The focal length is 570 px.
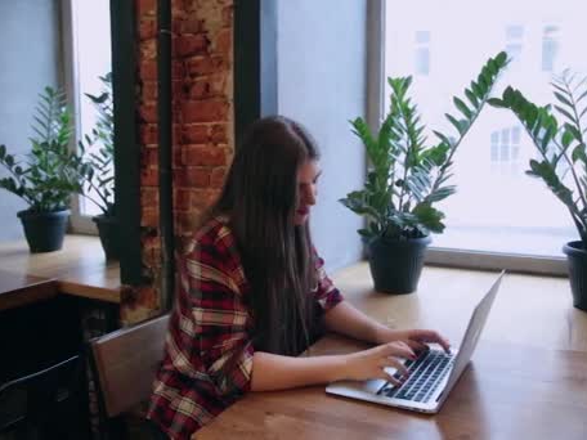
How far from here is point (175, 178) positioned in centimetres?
186

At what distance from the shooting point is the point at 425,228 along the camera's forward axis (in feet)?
5.91

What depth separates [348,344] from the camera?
1.41 meters

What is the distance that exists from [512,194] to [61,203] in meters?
1.92

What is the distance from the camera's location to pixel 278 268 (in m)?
1.28

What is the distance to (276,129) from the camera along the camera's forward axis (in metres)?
1.28

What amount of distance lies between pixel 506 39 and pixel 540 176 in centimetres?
75

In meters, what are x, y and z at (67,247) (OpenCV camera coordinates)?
(-1.04, 0.13, 2.70)

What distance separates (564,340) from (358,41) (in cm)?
138

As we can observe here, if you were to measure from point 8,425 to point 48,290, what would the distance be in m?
0.53

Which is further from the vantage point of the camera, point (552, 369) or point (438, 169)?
point (438, 169)

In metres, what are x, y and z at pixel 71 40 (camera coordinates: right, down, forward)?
(-1.13, -0.91, 2.97)

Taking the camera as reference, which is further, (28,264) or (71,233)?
(71,233)

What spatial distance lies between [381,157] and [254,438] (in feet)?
3.74

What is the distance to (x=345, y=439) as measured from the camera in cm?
92

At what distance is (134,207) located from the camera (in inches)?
76.6

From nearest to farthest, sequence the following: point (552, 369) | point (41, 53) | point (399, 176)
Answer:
point (552, 369) → point (399, 176) → point (41, 53)

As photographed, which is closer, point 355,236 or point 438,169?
point 438,169

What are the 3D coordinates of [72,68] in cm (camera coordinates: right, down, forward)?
(-113, -78, 299)

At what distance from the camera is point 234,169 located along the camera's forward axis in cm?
131

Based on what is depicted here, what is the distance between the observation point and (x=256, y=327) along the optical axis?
4.18 feet

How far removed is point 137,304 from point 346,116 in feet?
3.39

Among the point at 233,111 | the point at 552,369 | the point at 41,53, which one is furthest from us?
the point at 41,53
